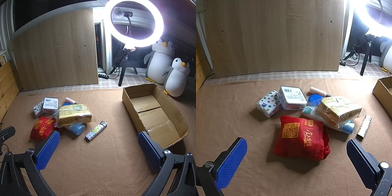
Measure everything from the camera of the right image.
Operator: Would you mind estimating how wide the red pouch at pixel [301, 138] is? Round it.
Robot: About 11 centimeters across.
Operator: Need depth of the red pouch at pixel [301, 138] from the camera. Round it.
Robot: The depth is 24 centimeters.
